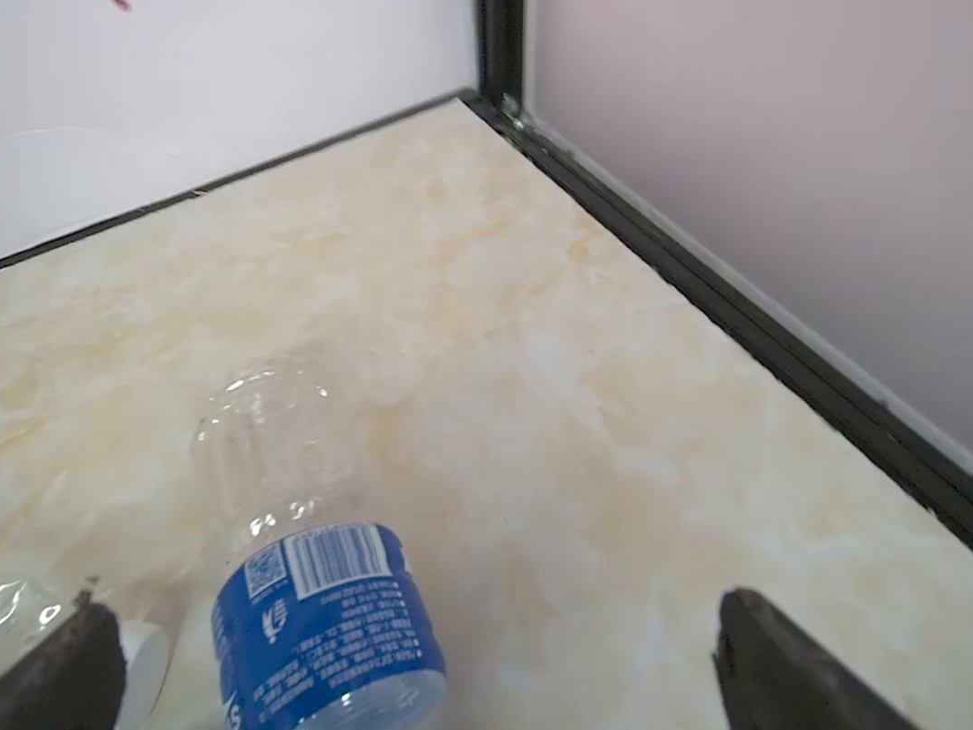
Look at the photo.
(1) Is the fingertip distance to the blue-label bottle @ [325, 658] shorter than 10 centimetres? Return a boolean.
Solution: True
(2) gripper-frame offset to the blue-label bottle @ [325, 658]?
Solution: 2.3 centimetres to the left / 6.9 centimetres down / 4.1 centimetres forward
